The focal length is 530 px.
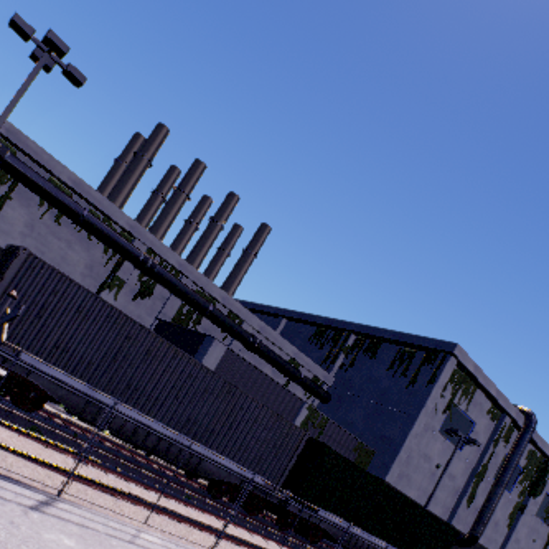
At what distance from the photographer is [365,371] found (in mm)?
42405

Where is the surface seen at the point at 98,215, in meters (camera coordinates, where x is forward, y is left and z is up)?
(32.93, 10.75, 3.33)

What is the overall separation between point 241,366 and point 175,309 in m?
8.17

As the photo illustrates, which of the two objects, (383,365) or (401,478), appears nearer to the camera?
(401,478)

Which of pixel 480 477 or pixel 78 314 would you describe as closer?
pixel 78 314

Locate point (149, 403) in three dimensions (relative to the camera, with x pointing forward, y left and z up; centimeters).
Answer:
(1638, 404, -419)

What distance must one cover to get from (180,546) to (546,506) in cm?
5109

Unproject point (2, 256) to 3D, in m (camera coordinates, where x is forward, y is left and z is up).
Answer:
(15.49, 7.94, 0.42)

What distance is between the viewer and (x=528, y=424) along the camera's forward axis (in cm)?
4232

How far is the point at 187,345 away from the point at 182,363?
1370 cm

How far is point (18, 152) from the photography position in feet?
99.6

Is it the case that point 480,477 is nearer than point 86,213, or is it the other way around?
point 86,213

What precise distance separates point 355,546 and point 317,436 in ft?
37.2

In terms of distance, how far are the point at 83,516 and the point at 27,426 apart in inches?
216

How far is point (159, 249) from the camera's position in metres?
34.3

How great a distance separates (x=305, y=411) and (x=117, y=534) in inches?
939

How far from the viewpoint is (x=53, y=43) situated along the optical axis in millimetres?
16513

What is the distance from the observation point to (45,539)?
7591mm

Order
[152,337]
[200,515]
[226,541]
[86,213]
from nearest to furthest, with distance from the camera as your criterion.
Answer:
1. [226,541]
2. [200,515]
3. [152,337]
4. [86,213]

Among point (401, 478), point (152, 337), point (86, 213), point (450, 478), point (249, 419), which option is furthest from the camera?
point (450, 478)

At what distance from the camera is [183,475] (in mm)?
19731

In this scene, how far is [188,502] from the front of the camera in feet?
49.1

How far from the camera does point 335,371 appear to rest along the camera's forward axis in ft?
146
